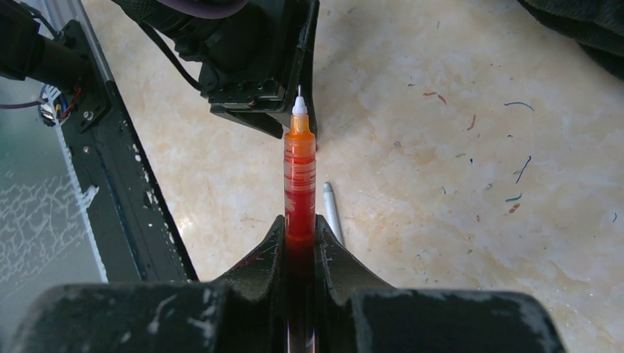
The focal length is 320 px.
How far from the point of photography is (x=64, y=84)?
1.536 feet

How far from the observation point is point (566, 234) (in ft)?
0.78

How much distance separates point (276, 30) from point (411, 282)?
0.759 ft

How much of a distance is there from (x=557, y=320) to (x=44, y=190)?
2.144 ft

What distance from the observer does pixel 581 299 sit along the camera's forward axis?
0.23 metres

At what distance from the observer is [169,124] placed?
16.28 inches

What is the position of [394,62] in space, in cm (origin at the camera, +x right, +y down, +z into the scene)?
(8.0, -11.3, 30.8)

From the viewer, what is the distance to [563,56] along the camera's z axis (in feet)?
0.84

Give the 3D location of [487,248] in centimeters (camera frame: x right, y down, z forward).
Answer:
(14.3, 5.7, 25.7)

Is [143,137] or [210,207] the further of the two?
[143,137]

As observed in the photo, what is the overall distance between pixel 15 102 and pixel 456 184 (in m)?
0.72

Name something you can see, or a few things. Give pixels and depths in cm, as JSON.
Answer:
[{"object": "red pen", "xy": [299, 168], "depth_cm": 9.5}]

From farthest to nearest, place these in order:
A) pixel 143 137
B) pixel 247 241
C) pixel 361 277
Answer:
pixel 143 137 > pixel 247 241 > pixel 361 277

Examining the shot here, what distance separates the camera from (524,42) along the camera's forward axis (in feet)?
0.88

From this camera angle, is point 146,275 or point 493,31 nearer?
point 493,31

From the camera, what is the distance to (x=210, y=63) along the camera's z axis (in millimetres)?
228

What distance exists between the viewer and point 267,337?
0.06 m

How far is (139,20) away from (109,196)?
1.064 feet
